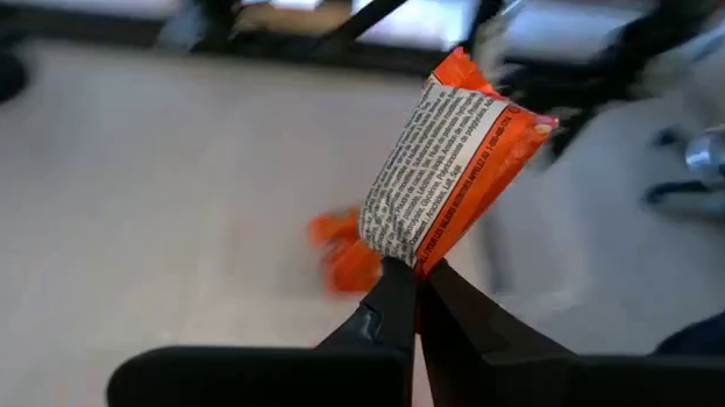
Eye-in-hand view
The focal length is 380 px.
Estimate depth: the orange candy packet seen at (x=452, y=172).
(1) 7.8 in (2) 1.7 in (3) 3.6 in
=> (3) 3.6 in
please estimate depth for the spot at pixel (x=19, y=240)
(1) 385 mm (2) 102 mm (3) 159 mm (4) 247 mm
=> (1) 385 mm
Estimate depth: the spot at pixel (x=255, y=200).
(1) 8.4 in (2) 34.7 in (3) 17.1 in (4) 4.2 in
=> (3) 17.1 in
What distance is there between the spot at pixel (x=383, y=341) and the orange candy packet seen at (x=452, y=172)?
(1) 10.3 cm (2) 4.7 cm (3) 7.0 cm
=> (2) 4.7 cm
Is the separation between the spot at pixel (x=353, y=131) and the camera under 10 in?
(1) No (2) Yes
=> (1) No
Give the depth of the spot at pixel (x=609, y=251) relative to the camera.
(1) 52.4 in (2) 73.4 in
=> (1) 52.4 in
